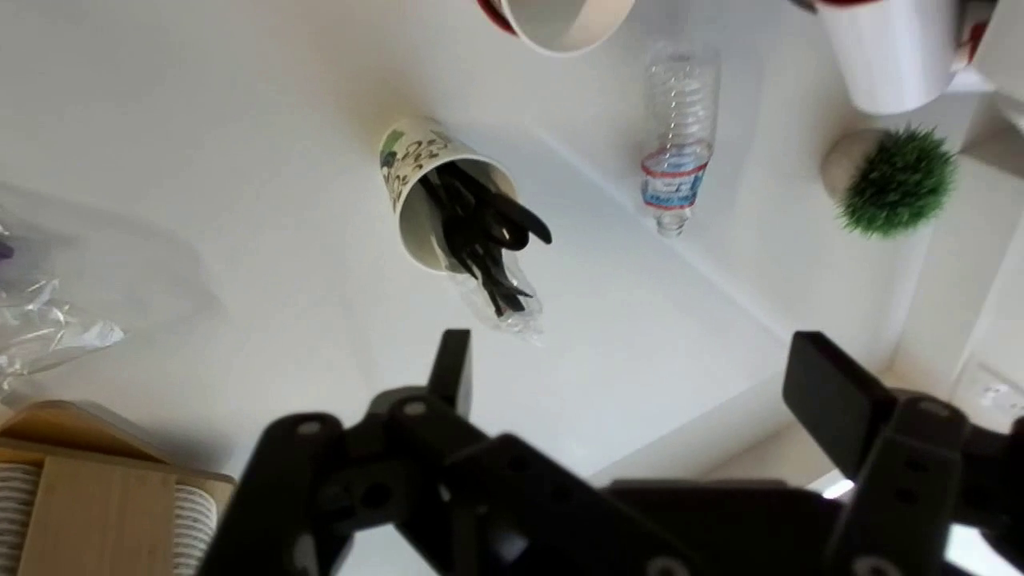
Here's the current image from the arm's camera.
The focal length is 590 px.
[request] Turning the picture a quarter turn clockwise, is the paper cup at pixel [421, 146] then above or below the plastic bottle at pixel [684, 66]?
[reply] Above.
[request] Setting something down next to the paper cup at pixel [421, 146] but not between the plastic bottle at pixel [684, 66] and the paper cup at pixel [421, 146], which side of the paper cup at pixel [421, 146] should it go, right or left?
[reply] Left.
